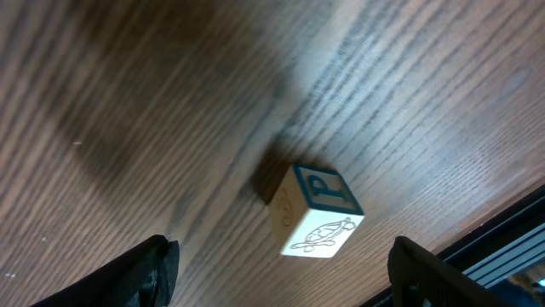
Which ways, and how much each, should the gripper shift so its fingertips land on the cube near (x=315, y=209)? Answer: 1.7 cm right / 0.5 cm up / 1.8 cm forward
